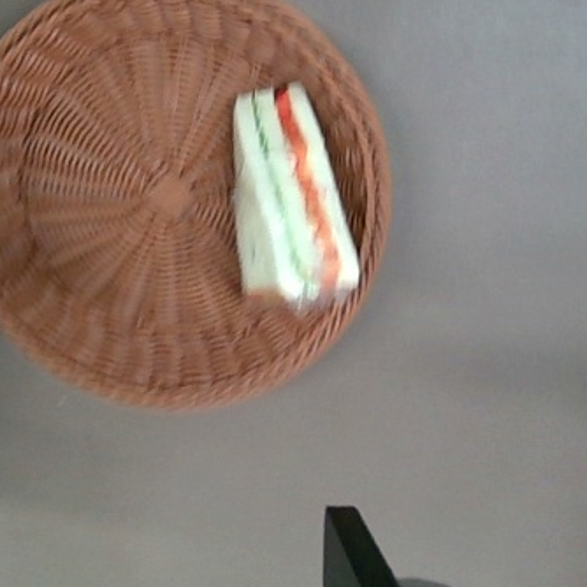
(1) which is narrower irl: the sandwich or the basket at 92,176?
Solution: the sandwich
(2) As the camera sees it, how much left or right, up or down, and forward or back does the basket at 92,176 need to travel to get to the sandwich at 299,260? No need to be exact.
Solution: right by 5 inches; down by 2 inches; back by 4 inches
